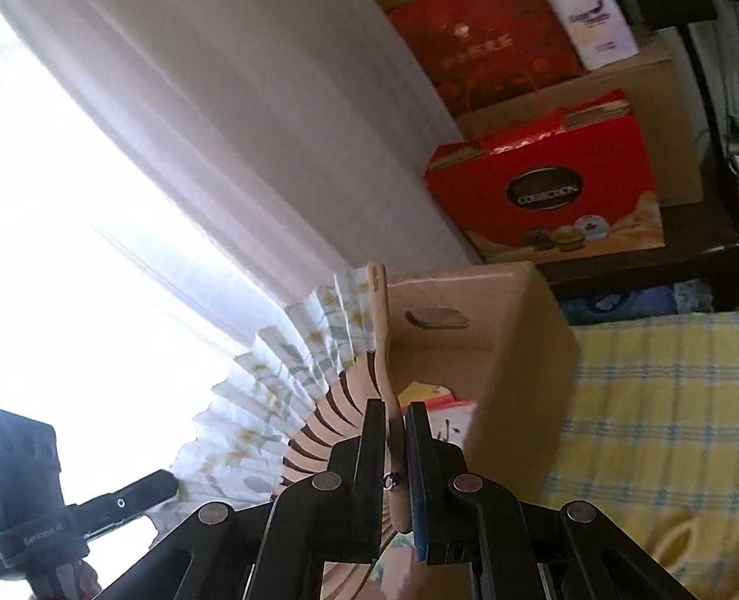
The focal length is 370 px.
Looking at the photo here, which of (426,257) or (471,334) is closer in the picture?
(471,334)

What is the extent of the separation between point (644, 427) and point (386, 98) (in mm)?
498

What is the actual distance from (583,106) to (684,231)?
0.263 meters

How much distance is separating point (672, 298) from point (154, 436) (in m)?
0.835

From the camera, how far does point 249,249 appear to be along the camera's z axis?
334 millimetres

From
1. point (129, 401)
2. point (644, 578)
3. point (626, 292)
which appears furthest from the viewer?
point (626, 292)

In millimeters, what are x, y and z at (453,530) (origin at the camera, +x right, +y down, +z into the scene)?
(16, 46, 61)

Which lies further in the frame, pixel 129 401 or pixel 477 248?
pixel 477 248

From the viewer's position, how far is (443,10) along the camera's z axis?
0.397 metres

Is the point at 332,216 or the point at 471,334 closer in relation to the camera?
the point at 471,334

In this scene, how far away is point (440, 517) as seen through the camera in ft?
0.213

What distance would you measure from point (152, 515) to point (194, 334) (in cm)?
22.2

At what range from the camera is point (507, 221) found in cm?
53.8

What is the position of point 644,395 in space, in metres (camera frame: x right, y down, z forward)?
(0.203, 0.069, 0.210)

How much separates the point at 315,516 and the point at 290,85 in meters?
0.380

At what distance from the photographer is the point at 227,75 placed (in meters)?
0.289

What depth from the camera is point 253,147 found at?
1.039 feet

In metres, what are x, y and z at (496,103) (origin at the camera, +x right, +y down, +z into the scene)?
(0.190, -0.303, 0.482)

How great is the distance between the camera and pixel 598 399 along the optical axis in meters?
0.236

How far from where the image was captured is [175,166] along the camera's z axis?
0.277 meters

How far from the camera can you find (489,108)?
19.33 inches

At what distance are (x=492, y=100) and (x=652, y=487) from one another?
535 mm

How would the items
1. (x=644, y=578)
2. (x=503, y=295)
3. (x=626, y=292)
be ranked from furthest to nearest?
(x=626, y=292) > (x=503, y=295) > (x=644, y=578)
